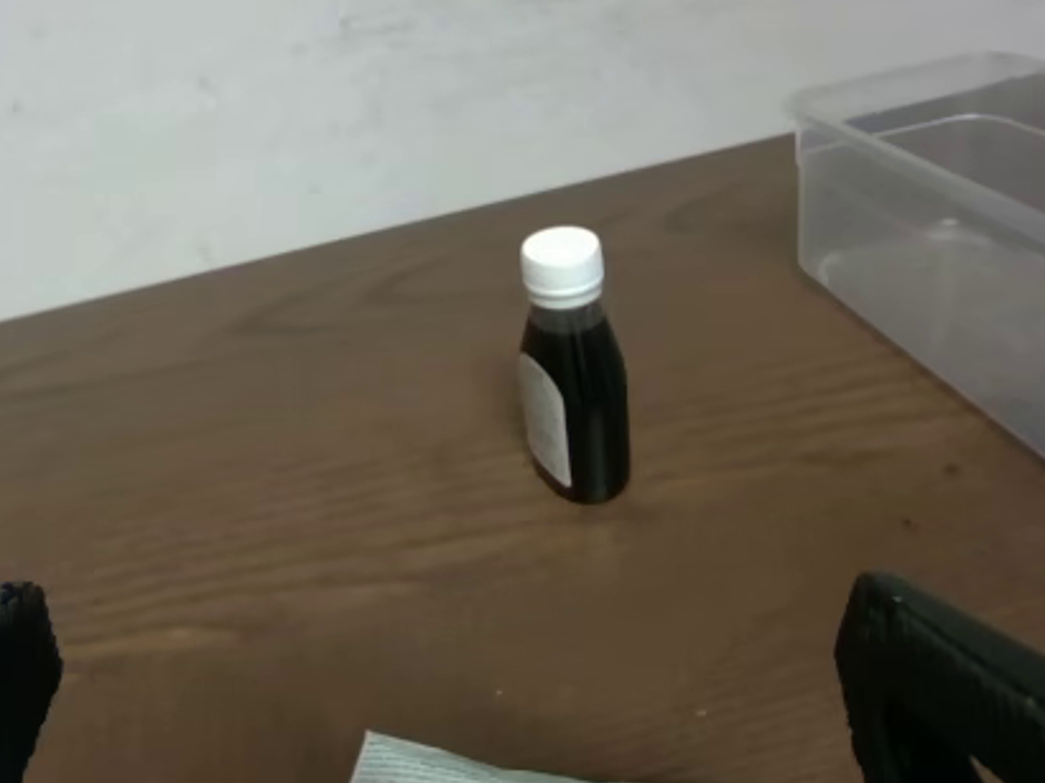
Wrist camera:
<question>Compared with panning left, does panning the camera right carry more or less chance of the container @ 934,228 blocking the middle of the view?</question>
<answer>more</answer>
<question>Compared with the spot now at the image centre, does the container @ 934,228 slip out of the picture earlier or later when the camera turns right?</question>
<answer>later</answer>
